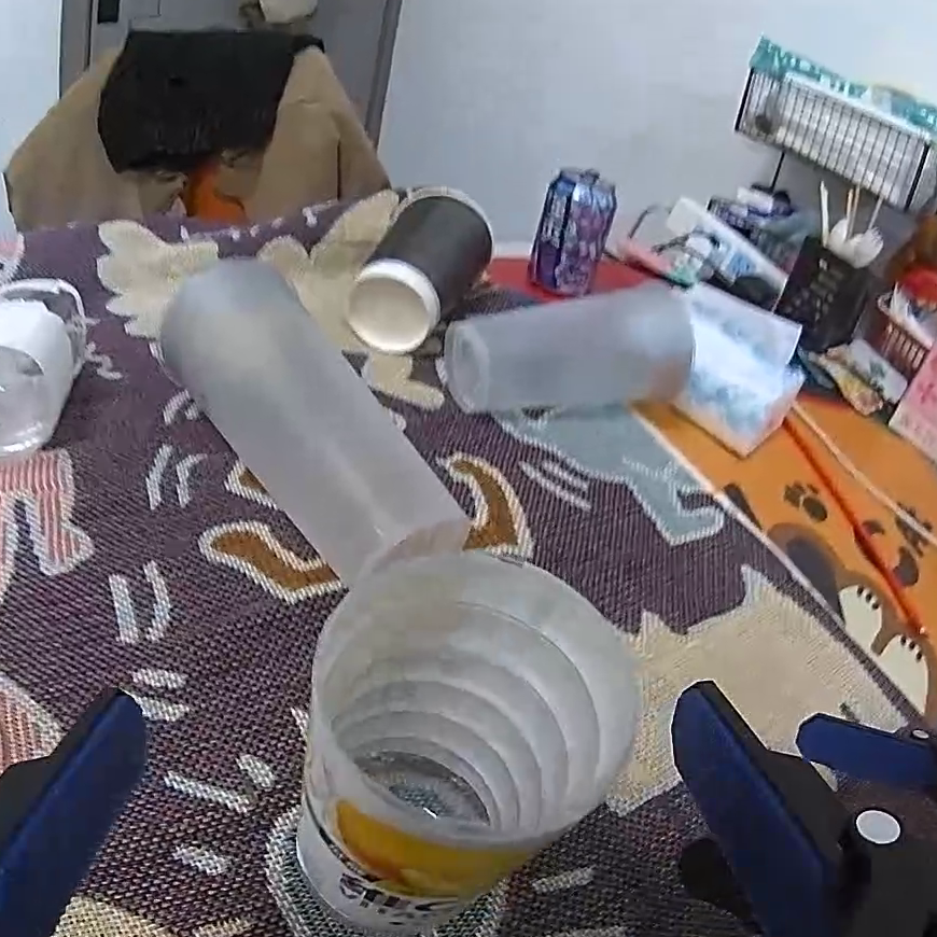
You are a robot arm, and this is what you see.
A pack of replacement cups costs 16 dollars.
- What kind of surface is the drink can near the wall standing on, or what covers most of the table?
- A patterned woven cloth covers most of it
- Would a 3 centimeters slot accommodate the dark paper cup seen at x=423, y=269 widthwise?
- No.
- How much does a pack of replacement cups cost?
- A pack of replacement cups costs 16 dollars.
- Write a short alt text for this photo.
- A robot gripper is poised around an upright plastic cup, with other cups lying on their sides nearby.
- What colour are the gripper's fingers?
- Dark blue and black
- For the dark paper cup seen at x=423, y=269 and the can seen at x=572, y=231, whose distance to the camera is larger?
- The can.
